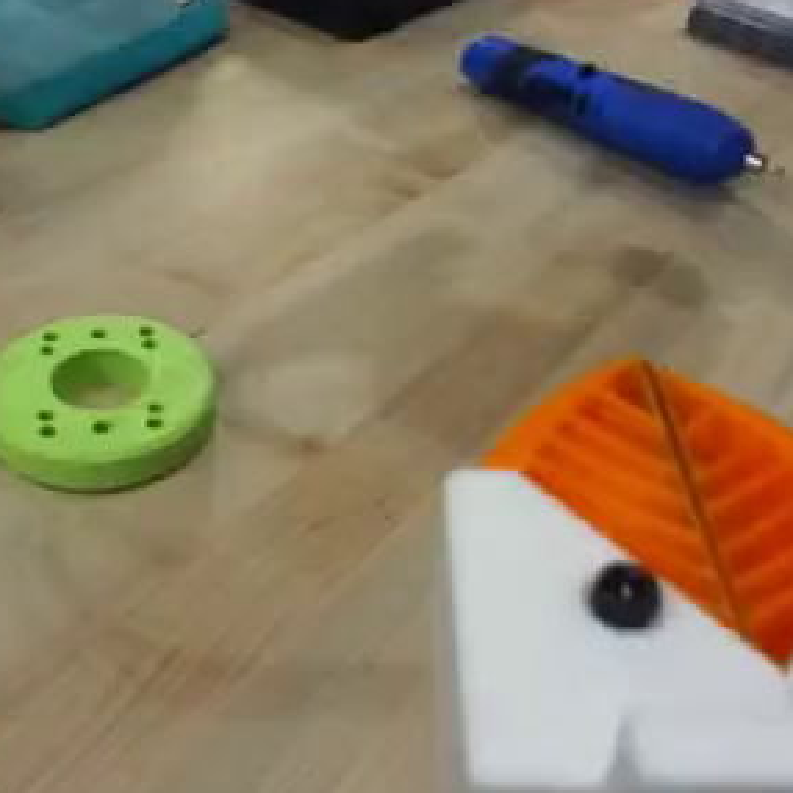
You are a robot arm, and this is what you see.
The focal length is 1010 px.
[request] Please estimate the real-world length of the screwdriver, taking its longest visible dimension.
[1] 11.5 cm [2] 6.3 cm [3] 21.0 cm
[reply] [3]
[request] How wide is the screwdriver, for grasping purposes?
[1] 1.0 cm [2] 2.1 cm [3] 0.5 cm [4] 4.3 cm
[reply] [4]
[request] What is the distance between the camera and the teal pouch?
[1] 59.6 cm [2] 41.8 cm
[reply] [1]
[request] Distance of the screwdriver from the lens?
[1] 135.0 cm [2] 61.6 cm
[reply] [2]
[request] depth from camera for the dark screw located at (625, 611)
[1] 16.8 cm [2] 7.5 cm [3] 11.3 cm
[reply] [3]
